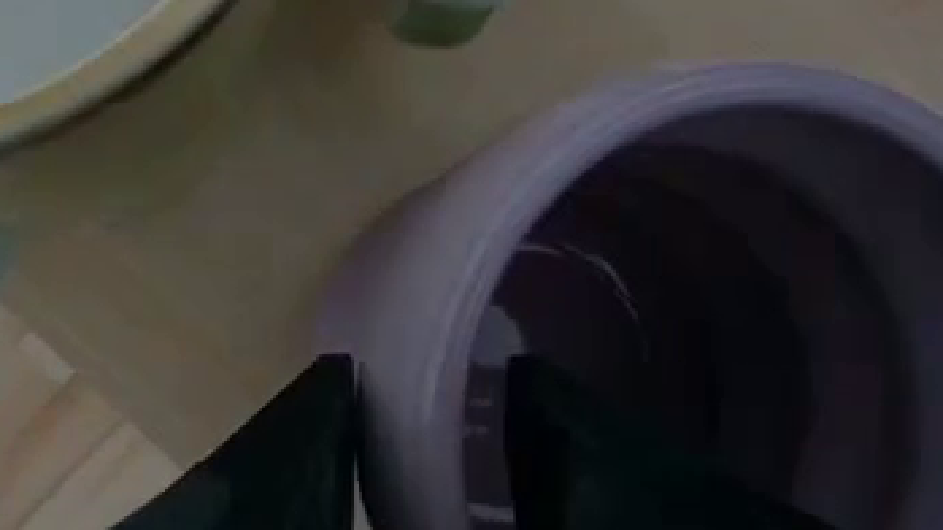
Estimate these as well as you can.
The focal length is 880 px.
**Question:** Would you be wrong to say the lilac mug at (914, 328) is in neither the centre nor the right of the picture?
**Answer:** Yes.

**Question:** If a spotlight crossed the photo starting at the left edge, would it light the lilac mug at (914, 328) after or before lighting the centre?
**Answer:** After.

